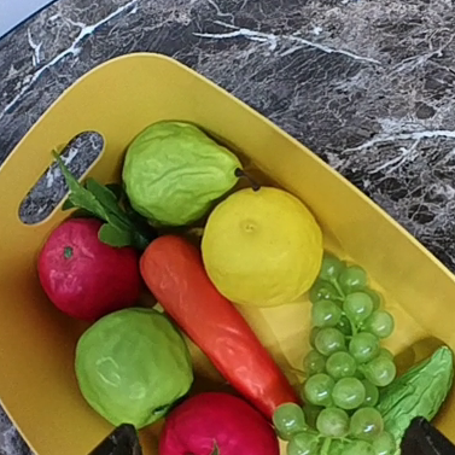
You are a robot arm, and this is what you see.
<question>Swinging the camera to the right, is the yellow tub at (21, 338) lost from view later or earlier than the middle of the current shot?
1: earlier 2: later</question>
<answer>1</answer>
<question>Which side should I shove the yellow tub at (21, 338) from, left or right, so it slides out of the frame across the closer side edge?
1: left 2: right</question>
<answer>2</answer>
